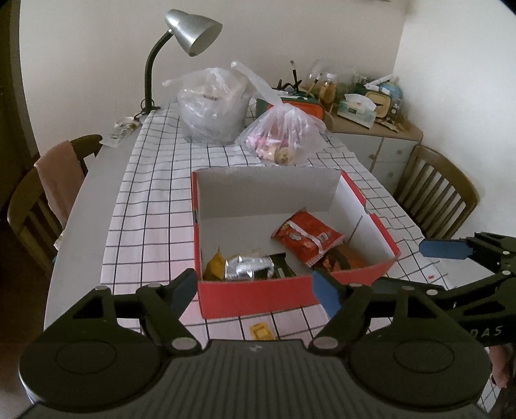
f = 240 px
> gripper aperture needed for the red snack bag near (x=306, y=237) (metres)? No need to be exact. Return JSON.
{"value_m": 0.09}
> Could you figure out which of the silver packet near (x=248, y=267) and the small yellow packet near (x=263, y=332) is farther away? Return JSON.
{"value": "small yellow packet"}
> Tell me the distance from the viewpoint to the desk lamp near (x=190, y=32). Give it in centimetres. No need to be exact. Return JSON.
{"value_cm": 51}
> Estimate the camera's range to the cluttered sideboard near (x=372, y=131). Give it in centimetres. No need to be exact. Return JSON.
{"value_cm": 89}
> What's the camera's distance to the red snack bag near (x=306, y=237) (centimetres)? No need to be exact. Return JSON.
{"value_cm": 39}
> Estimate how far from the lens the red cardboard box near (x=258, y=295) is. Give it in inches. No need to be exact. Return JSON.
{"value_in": 11}
